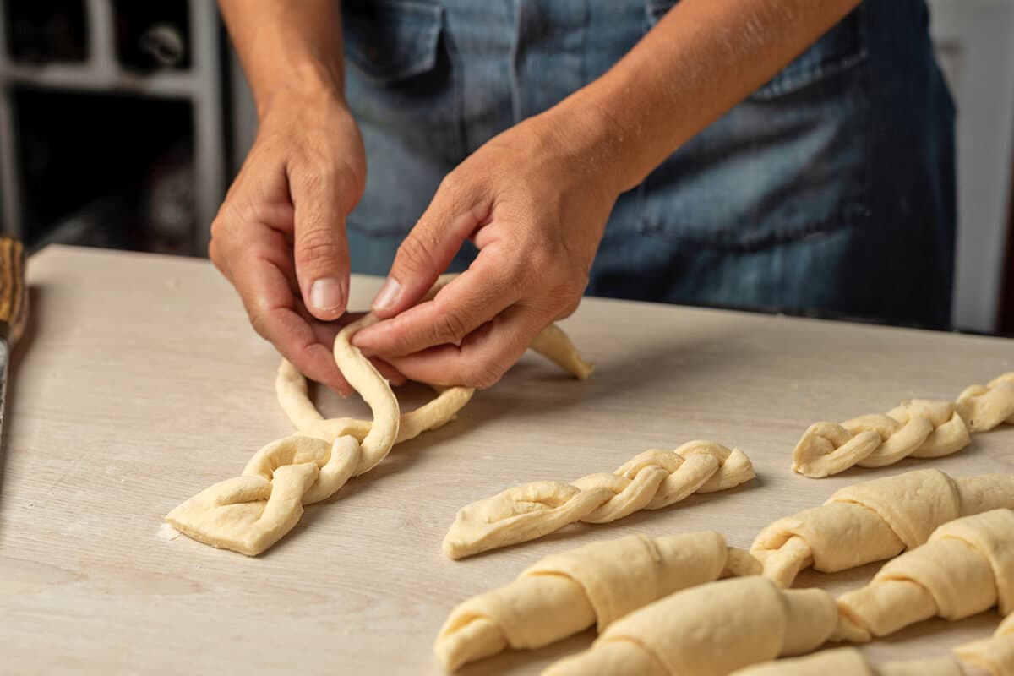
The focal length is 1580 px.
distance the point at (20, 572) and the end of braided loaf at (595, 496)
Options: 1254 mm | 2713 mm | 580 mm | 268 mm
268 mm
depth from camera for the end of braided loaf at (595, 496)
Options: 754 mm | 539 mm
754 mm
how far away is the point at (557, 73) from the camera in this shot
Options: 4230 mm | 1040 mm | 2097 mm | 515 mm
1040 mm
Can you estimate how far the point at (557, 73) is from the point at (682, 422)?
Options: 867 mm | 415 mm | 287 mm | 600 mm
287 mm
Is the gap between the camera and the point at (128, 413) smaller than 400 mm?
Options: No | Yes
No
